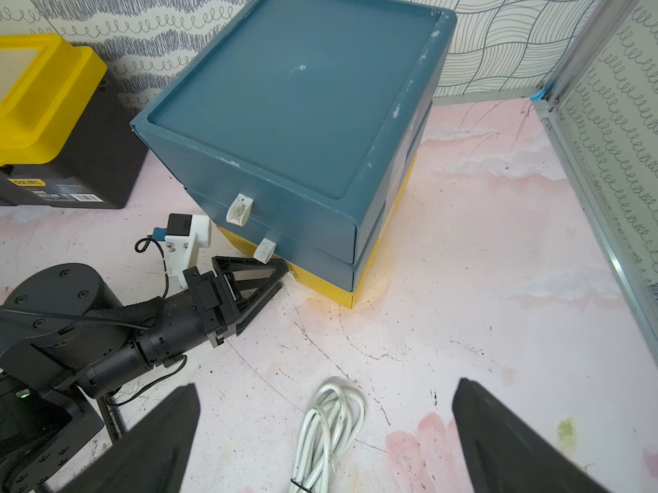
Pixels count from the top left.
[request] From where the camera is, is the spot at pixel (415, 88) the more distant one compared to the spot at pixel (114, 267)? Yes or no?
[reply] no
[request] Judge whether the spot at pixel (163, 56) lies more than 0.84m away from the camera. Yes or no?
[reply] no
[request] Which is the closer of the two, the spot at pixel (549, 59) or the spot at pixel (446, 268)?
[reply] the spot at pixel (446, 268)
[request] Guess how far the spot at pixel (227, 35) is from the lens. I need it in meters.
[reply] ~0.234m
